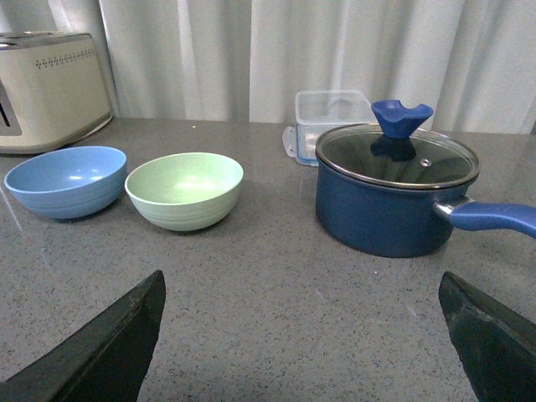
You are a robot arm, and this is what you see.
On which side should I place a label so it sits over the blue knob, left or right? right
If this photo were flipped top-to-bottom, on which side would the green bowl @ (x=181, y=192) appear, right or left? left
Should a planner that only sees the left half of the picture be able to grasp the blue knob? no
